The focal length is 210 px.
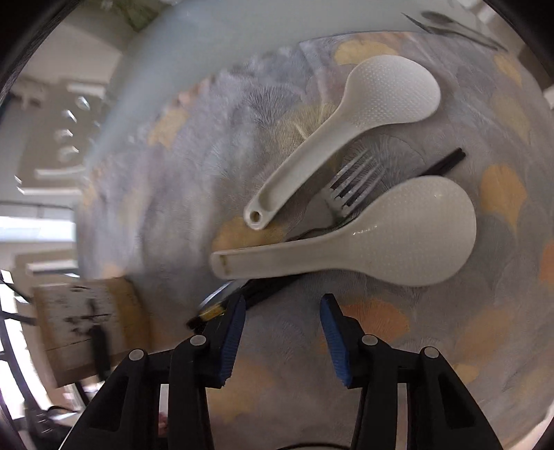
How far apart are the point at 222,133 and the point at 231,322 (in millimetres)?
137

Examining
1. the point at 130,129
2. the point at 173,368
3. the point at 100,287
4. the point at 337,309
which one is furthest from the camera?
the point at 130,129

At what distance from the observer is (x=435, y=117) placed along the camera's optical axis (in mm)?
103

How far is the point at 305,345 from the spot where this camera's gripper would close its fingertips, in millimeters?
36

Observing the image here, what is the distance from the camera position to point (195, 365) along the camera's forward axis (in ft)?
0.209

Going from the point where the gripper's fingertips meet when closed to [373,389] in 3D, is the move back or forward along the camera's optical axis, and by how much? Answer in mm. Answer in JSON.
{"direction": "back", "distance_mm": 79}

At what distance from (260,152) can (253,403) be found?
0.199 metres

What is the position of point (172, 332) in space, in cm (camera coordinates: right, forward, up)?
(-9.6, 16.6, -7.9)

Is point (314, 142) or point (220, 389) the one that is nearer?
point (314, 142)

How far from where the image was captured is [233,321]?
0.316ft

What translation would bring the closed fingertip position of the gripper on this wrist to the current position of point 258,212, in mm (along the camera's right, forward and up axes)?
(-14, 4, 57)

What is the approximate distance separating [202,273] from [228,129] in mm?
113

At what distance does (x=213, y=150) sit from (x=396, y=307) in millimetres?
173

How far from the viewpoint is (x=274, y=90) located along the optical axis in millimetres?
136

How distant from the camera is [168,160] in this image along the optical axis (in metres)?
0.166

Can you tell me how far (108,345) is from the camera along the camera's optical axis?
11.7 centimetres

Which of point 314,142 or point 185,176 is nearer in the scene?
point 314,142

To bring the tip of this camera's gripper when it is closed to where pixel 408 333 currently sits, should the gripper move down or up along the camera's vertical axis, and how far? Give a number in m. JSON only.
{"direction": "down", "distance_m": 0.022}

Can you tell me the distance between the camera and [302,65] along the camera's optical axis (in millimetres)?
130

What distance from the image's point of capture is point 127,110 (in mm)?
204

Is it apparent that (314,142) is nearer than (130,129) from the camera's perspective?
Yes

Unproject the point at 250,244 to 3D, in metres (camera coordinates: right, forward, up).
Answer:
(-0.019, 0.141, 0.000)

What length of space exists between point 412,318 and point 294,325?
0.080 meters

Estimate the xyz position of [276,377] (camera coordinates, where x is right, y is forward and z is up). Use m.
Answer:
(-0.002, 0.138, -0.099)

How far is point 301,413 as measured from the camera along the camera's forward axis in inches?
5.20

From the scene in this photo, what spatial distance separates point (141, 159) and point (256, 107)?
0.445 feet

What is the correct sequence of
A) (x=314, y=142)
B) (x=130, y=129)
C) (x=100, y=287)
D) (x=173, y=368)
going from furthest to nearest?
(x=130, y=129), (x=100, y=287), (x=314, y=142), (x=173, y=368)
